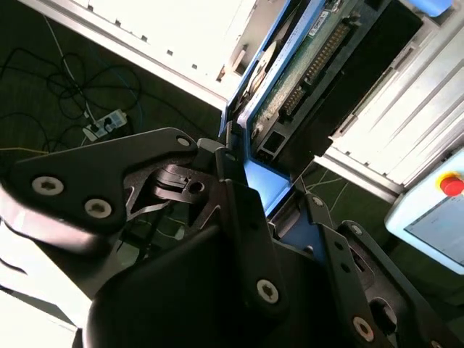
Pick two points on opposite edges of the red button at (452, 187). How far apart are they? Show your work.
True size ≈ 3.0 cm
Opposite edges: (452, 176), (452, 196)
Size in pixels = 196 - 176 = 20 px
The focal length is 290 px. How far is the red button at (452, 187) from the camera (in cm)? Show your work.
Depth = focal length × true size / size in pixels = 290 × 3.0 / 20 = 43.5 cm
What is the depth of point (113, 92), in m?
1.295
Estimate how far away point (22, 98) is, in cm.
133.2
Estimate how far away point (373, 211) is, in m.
1.565
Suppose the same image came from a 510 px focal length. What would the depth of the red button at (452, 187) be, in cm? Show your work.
Depth = focal length × true size / size in pixels = 510 × 3.0 / 20 = 76.5 cm
